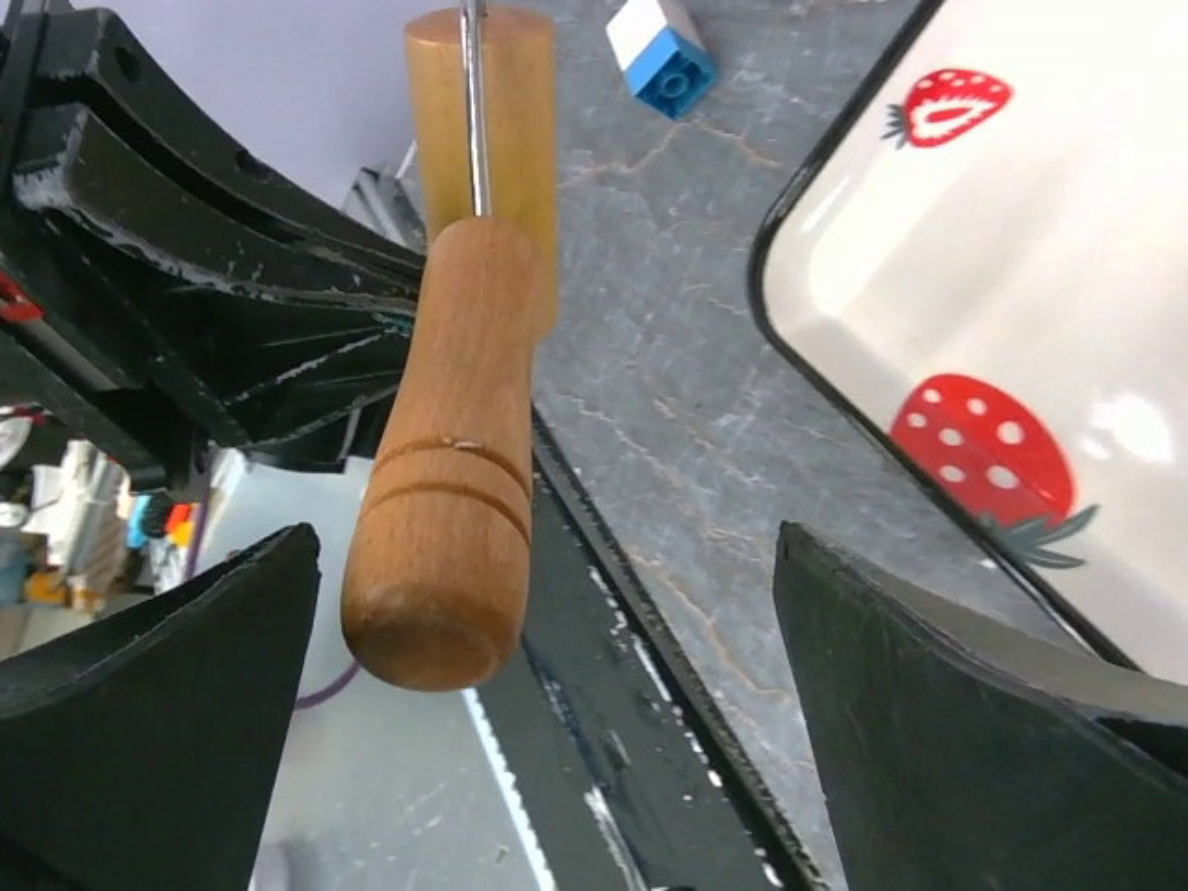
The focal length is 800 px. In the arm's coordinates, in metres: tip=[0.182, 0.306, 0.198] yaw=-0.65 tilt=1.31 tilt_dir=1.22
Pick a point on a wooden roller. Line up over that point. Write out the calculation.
Wooden roller: pixel (437, 555)
Spot straight below the gripper: (544, 540)
Offset right in the picture ≈ 0.015 m (as if seen from straight overhead; perspective puts the point's pixel left of the landing spot)
Offset up in the picture ≈ -0.009 m
Picture right, in the arm's axes = (cos(yaw), sin(yaw)) = (cos(-0.65), sin(-0.65)) = (0.796, -0.605)
Picture up, in the arm's axes = (-sin(yaw), cos(yaw)) = (0.605, 0.796)
Move = offset right · picture right + offset up · picture up = 0.015 · (0.796, -0.605) + (-0.009) · (0.605, 0.796) = (0.006, -0.016) m
New position = tip + move = (0.182, 0.306) + (0.006, -0.016) = (0.188, 0.290) m
Length of the move = √(0.006² + (-0.016)²) = 0.017 m
Lined up before moving (within 0.02 m)? 0.017 < 0.02, so yes
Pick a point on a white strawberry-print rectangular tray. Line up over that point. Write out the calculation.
White strawberry-print rectangular tray: pixel (1066, 143)
Spot straight below the gripper: (544, 540)
Offset right in the picture ≈ 0.056 m
Offset up in the picture ≈ 0.149 m
Picture right, in the arm's axes = (cos(yaw), sin(yaw)) = (cos(-0.65), sin(-0.65)) = (0.796, -0.605)
Picture up, in the arm's axes = (-sin(yaw), cos(yaw)) = (0.605, 0.796)
Move = offset right · picture right + offset up · picture up = 0.056 · (0.796, -0.605) + 0.149 · (0.605, 0.796) = (0.135, 0.085) m
New position = tip + move = (0.182, 0.306) + (0.135, 0.085) = (0.317, 0.391) m
Length of the move = √(0.135² + 0.085²) = 0.160 m
Lined up before moving (within 0.02 m)? 0.160 ≥ 0.02, so no
